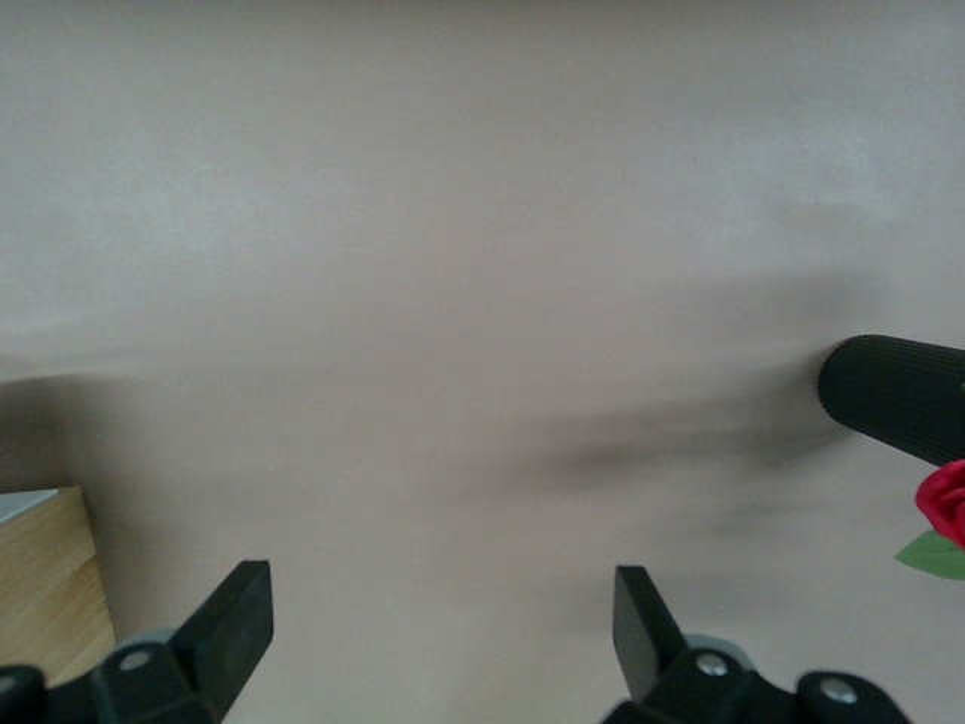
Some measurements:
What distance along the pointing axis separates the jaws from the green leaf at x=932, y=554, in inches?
9
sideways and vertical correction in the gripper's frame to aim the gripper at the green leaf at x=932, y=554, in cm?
right by 33, down by 10
